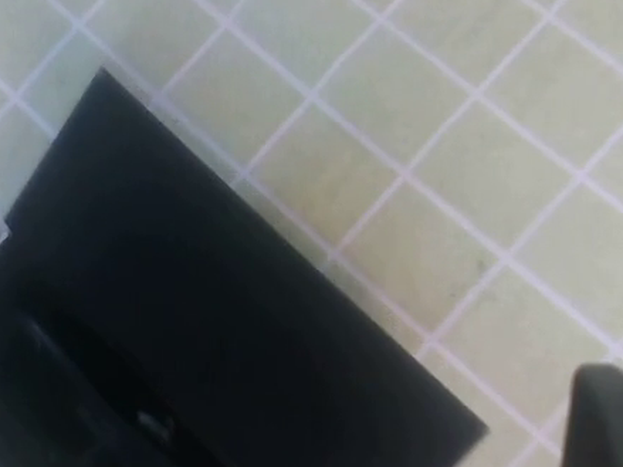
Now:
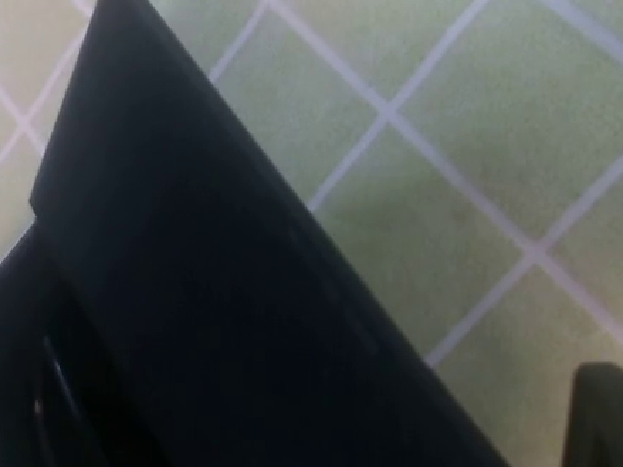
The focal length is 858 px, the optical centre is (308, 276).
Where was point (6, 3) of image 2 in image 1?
out of view
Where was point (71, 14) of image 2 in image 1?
out of view
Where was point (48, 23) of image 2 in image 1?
out of view
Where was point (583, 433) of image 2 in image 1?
on the gripper
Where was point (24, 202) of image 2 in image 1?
out of view
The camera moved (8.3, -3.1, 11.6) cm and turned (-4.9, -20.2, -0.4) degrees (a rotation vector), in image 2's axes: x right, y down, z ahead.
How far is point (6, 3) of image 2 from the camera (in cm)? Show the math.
Match in image 1: out of view, so can't triangulate
Depth by eye ≈ 31.6 cm
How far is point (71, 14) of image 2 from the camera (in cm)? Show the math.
Match in image 1: out of view, so can't triangulate
Depth by eye ≈ 29.7 cm
